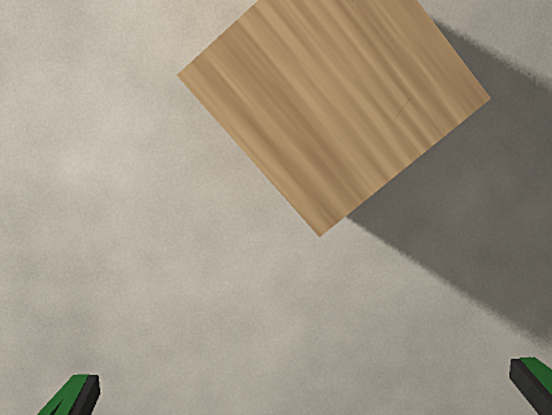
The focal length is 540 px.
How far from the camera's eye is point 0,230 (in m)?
0.214

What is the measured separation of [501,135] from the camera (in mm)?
209

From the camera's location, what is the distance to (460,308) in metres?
0.228

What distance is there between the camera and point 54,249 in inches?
8.51

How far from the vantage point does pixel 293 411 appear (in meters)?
0.239

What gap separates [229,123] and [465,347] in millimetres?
151

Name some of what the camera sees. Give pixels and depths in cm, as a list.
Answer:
- cube (334,83): 14.4 cm

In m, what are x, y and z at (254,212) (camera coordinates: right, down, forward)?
(-0.009, 0.002, 0.215)

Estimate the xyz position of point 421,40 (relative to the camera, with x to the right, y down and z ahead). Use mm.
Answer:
(38, -44, 142)

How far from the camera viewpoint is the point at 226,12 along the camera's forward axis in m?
0.195

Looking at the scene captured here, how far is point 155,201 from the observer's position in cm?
21.2

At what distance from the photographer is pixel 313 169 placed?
150 mm
